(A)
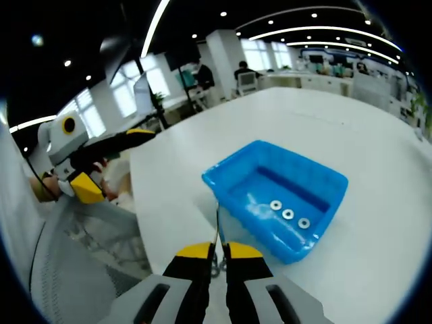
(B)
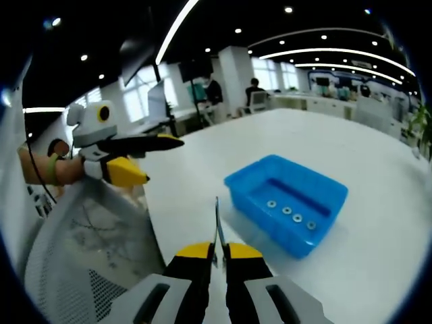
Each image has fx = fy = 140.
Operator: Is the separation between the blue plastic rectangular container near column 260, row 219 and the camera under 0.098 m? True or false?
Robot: False.
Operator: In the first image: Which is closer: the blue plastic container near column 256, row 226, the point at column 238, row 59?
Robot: The blue plastic container near column 256, row 226 is closest.
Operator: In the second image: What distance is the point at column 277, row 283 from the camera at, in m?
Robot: Estimated at 0.05 m.
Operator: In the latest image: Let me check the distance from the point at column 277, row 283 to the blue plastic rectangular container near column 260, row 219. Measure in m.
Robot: I'd say 0.14 m.
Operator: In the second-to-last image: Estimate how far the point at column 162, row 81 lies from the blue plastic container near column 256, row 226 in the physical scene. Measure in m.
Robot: 4.42 m
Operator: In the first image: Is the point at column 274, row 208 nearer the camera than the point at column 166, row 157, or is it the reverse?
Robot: That's the point at column 274, row 208.
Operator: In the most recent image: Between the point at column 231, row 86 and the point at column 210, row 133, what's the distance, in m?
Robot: Straight line: 3.58 m.
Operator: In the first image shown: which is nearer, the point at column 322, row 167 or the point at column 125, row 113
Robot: the point at column 322, row 167
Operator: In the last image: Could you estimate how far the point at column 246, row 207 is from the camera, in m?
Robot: Somewhere near 0.21 m.
